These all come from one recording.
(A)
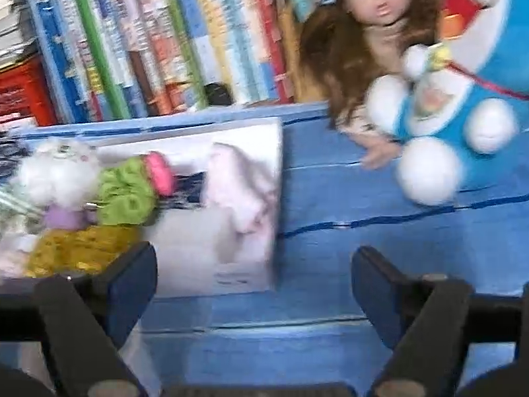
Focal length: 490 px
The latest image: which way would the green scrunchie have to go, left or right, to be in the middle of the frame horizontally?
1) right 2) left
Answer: 1) right
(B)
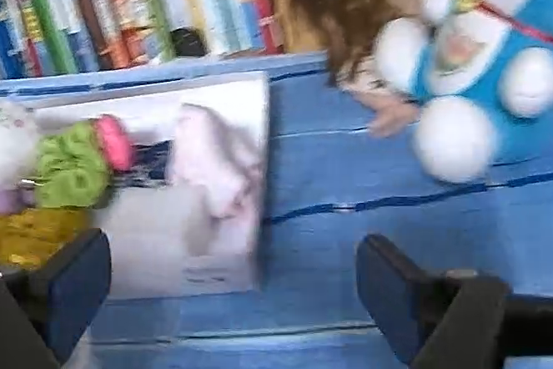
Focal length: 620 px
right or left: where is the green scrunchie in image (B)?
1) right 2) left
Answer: 2) left
